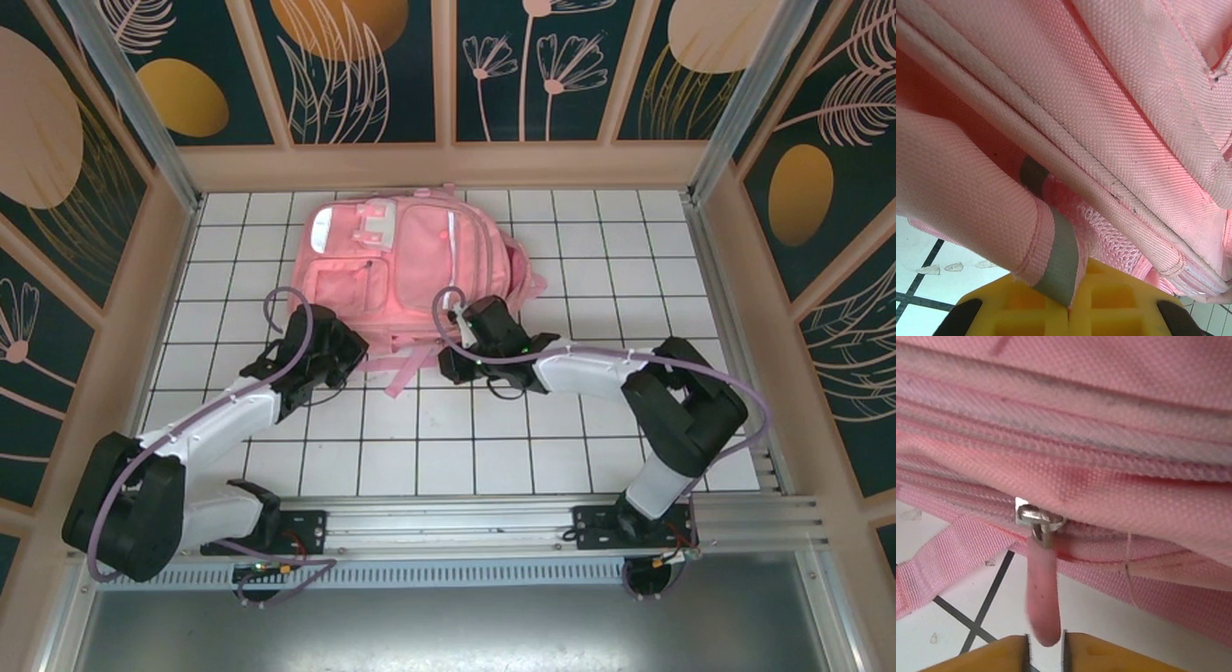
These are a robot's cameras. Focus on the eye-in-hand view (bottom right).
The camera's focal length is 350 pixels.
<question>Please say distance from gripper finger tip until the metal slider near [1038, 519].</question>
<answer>1.5 inches.</answer>
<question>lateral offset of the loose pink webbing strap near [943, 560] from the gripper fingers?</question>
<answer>Left by 2.0 inches.</answer>
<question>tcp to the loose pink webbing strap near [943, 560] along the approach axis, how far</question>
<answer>3.2 inches.</answer>
